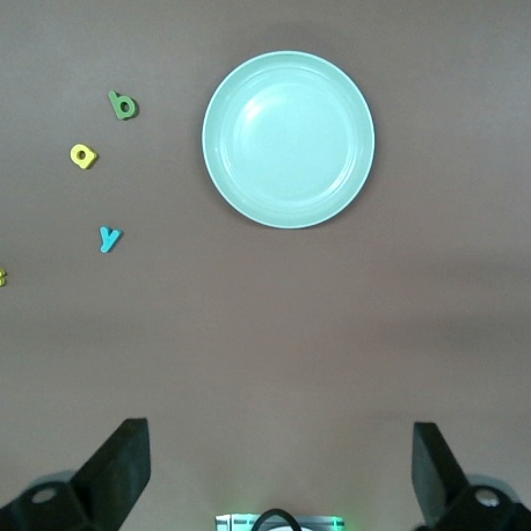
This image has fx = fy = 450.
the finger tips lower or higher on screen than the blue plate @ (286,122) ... lower
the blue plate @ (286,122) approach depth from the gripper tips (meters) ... 0.39
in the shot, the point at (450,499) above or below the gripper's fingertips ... below
